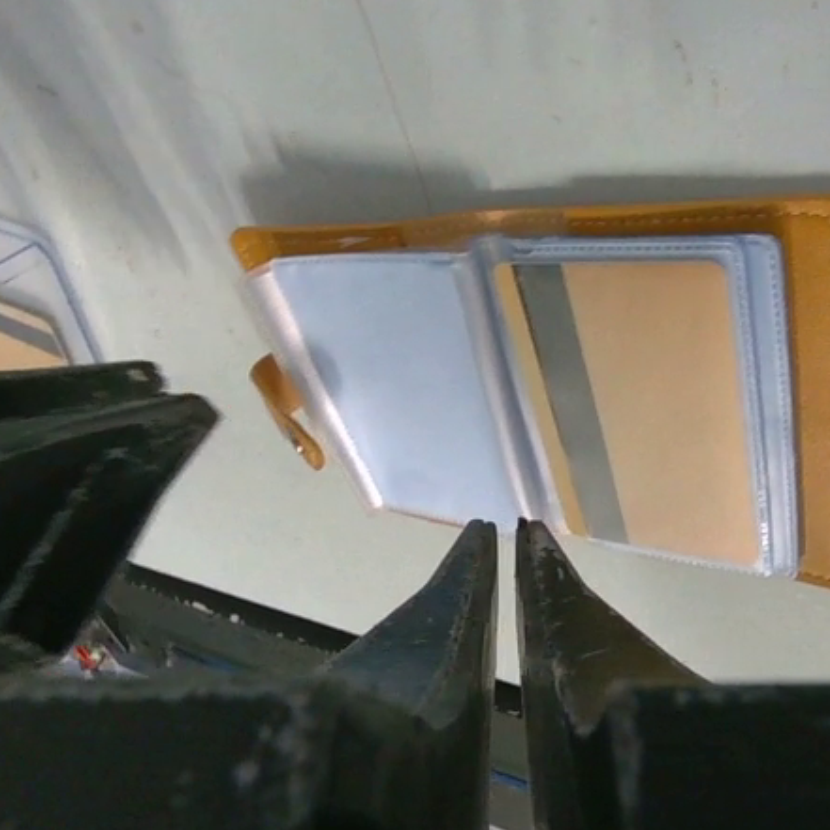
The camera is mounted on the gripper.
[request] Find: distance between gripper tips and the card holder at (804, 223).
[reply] around 0.082 m
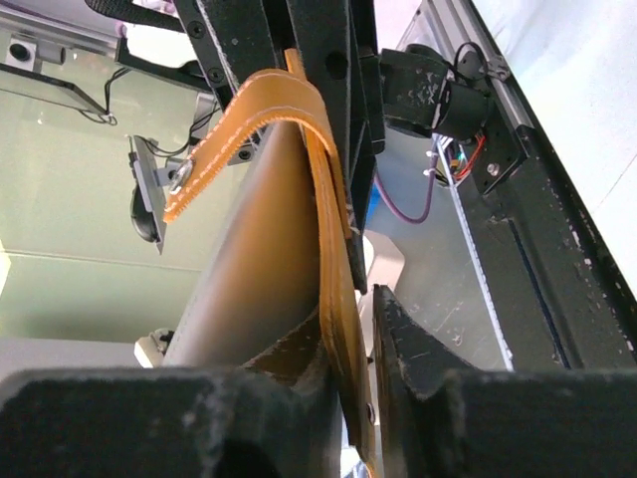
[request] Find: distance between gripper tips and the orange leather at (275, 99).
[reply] around 0.075 m
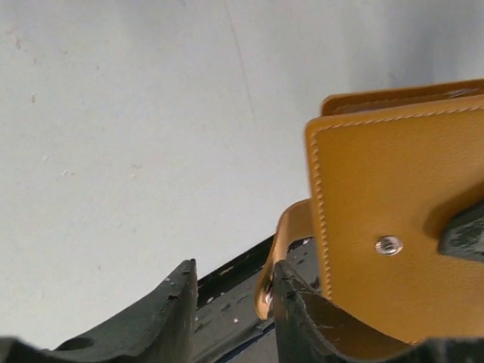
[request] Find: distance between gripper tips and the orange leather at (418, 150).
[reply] around 0.076 m
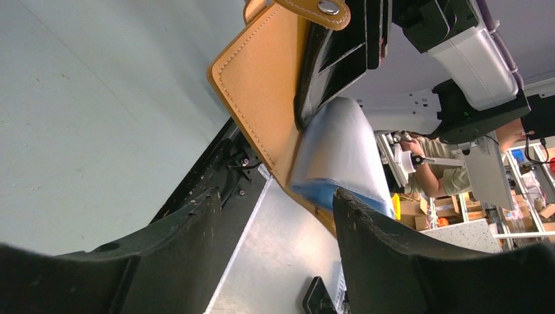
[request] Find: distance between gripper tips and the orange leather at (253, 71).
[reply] around 0.063 m
